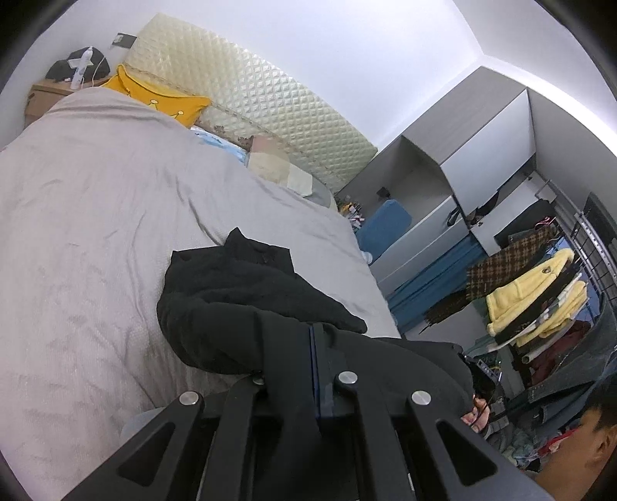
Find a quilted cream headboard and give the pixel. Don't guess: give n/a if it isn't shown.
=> 250,96
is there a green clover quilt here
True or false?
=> false
